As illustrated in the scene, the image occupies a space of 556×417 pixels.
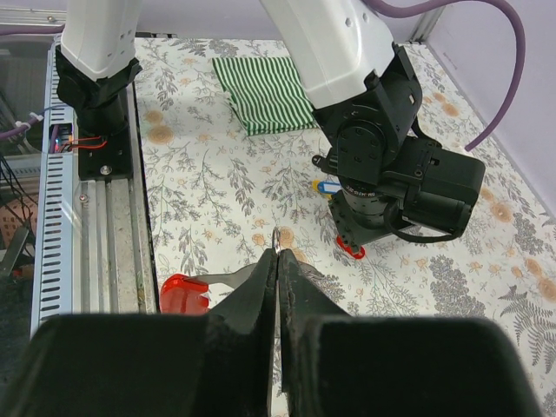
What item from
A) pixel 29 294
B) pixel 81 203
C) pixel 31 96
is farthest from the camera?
pixel 31 96

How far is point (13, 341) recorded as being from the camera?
0.358m

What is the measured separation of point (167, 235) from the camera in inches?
17.90

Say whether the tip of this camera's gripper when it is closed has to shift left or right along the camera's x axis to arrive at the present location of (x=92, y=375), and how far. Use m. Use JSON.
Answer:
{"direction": "left", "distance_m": 0.017}

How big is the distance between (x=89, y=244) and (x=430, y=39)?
0.930m

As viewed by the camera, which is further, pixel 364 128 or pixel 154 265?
pixel 154 265

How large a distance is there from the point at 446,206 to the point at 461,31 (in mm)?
722

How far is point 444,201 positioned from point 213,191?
0.326 m

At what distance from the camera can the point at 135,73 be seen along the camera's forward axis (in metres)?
0.467

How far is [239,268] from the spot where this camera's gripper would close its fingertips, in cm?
31.3

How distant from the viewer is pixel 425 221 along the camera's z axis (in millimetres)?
300

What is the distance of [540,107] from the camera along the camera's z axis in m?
0.653

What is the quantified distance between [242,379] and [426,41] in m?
1.052

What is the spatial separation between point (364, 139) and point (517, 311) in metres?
0.440

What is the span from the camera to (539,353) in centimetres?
48.3

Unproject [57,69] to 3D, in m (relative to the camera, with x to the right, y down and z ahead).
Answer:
(-0.269, -0.172, 0.405)

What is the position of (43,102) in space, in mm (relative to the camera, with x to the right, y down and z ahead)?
(-402, -187, 568)

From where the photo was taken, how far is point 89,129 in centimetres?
48.6

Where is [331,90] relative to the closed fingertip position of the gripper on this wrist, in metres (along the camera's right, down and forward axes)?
(0.037, -0.107, 0.098)

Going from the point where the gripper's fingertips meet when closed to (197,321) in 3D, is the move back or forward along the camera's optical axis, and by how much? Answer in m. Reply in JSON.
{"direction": "back", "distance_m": 0.115}

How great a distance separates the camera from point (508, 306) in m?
0.512

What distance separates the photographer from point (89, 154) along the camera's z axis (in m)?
0.487

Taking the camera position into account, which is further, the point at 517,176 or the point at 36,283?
the point at 517,176

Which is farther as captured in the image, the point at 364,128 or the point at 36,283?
the point at 36,283

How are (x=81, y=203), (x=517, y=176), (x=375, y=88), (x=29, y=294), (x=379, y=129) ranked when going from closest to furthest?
(x=375, y=88)
(x=379, y=129)
(x=29, y=294)
(x=81, y=203)
(x=517, y=176)

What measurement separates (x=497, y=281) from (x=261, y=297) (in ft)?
1.862

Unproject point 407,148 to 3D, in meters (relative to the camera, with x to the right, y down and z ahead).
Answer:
(0.107, -0.054, 0.289)
